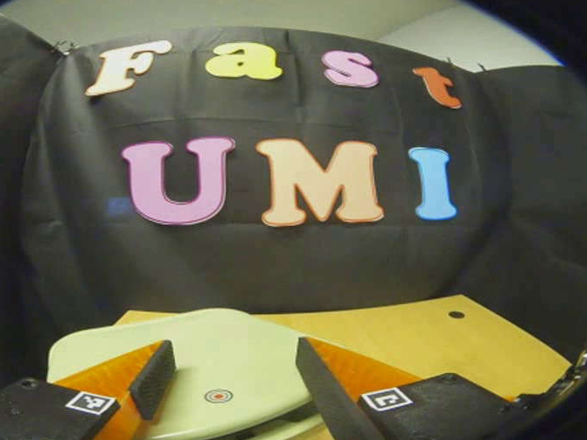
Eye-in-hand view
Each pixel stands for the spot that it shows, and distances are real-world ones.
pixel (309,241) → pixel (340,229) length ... 101 mm
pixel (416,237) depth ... 829 mm
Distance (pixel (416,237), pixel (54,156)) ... 1208 mm
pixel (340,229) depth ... 783 mm
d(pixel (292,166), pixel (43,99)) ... 881 mm
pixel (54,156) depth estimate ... 596 mm
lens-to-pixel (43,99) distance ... 533 mm
